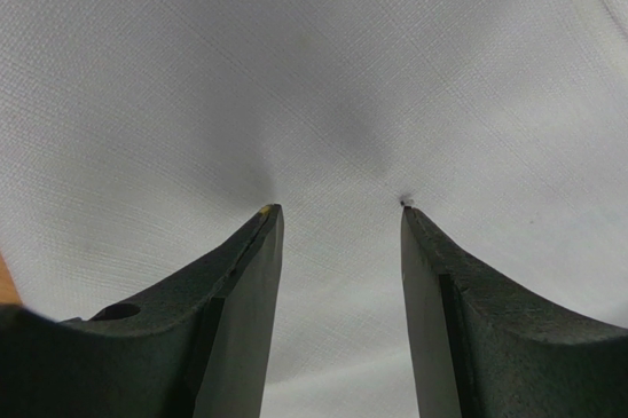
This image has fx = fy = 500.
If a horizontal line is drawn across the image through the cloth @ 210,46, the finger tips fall below it.
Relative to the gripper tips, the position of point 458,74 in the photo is higher.
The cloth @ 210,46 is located 6.1 centimeters from the end effector's fingertips.
